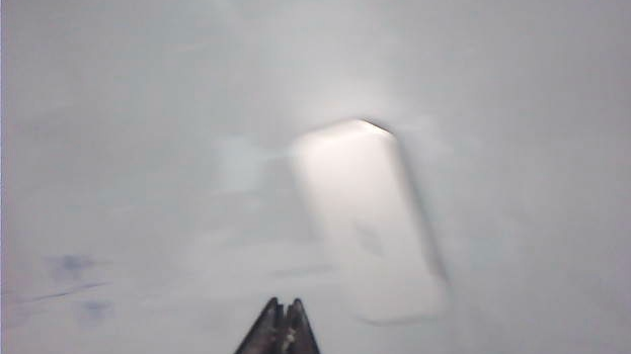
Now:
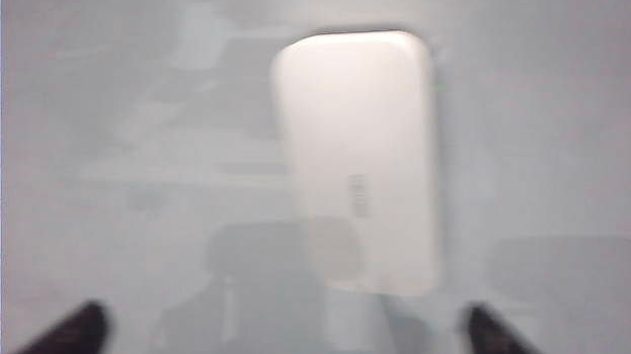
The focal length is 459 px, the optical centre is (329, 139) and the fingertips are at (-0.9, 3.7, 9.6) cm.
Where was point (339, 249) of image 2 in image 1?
[368, 286]
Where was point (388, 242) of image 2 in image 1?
[400, 271]
